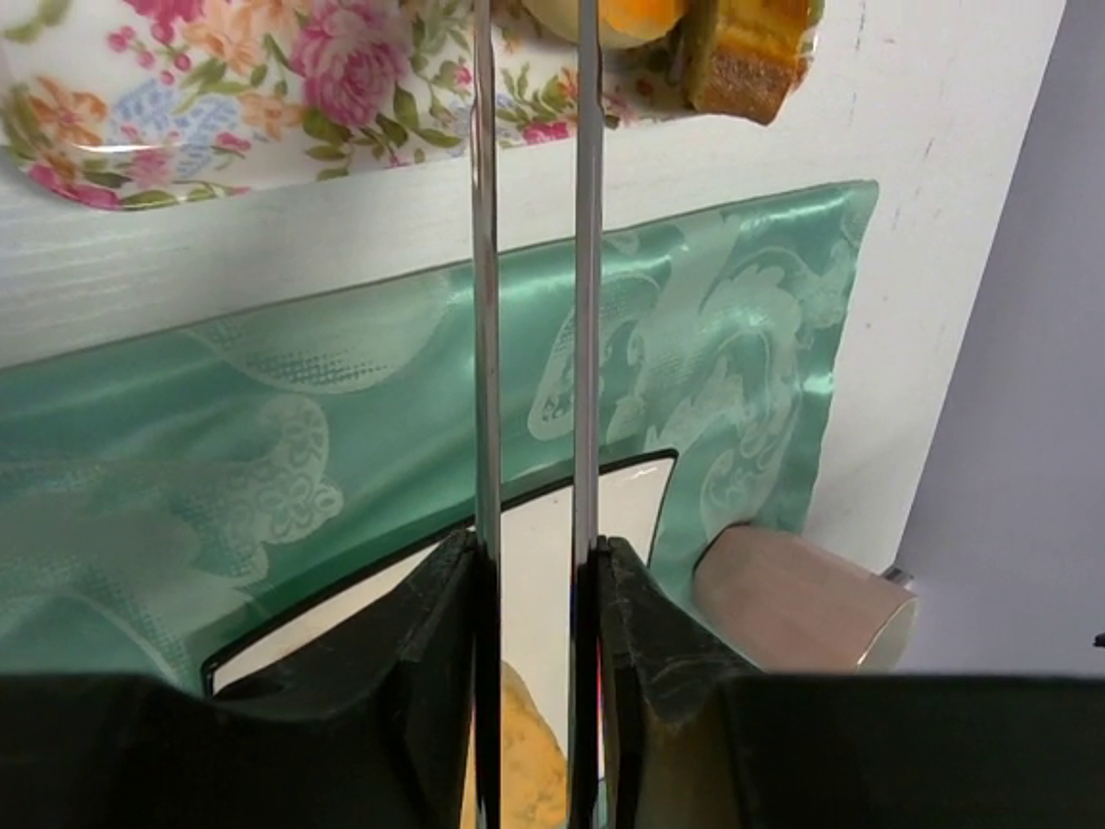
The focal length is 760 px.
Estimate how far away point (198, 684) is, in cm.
23.7
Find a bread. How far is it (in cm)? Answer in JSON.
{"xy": [749, 48], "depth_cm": 21.0}
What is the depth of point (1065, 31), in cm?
52.6
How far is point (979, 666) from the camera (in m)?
0.81
